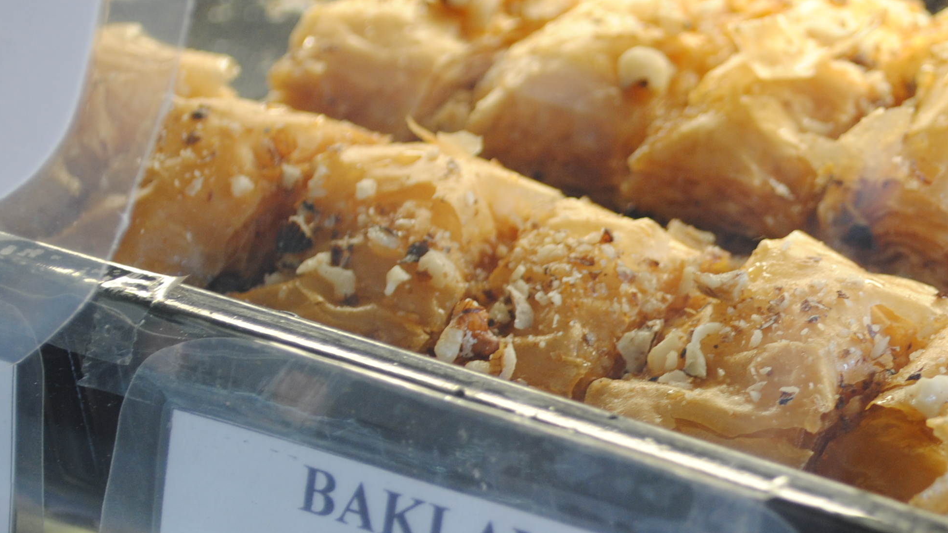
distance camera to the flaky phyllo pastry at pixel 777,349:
287 millimetres
